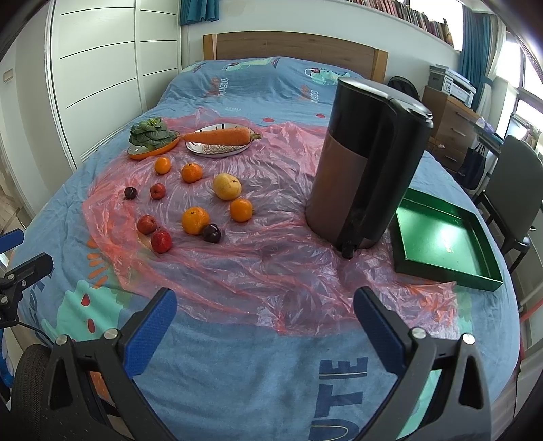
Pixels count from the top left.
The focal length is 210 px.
- Relative to the camera, is the surface at (302,335) nearer than the surface at (101,128)?
- Yes.
- How far into the scene is the surface at (223,79), counting from the camera? Measure in millimeters.
- 1015 millimetres.
- From where this photo was taken, how far away is the surface at (234,287)? Measure in millimeters.
- 254 millimetres.
- i need the depth for the surface at (127,270)
Measure in millimeters.
- 258 millimetres.
- Depth reading at the surface at (93,163)? Measure in millimeters.
- 509 millimetres.
- Depth estimate for the surface at (128,294), please. Measure in millimeters.
- 235 millimetres.
